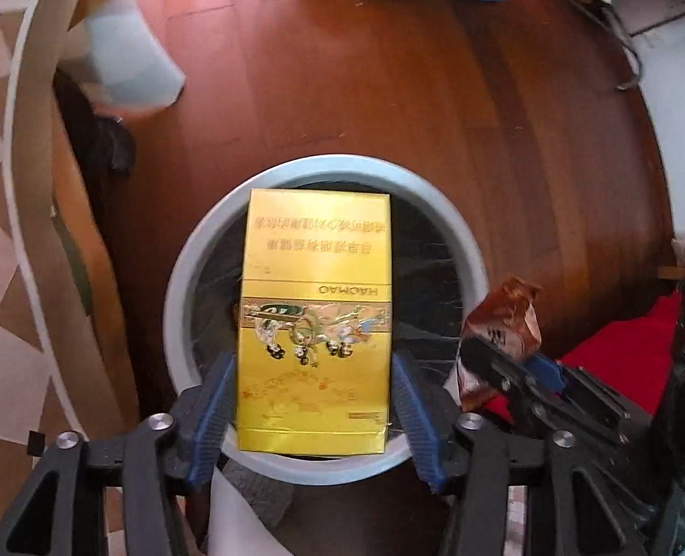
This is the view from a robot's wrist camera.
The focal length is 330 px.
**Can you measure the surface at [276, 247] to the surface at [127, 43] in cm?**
approximately 36 centimeters

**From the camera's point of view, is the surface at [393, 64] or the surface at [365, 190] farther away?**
the surface at [393, 64]

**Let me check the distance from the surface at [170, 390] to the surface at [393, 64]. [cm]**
approximately 67 centimeters

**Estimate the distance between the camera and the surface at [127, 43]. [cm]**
approximately 25 centimeters

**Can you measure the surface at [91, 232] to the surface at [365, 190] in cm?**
approximately 21 centimeters

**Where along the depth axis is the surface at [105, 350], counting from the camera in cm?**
approximately 19 centimeters

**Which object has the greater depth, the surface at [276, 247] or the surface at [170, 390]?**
the surface at [170, 390]

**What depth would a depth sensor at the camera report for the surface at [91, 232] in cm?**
approximately 20 centimeters

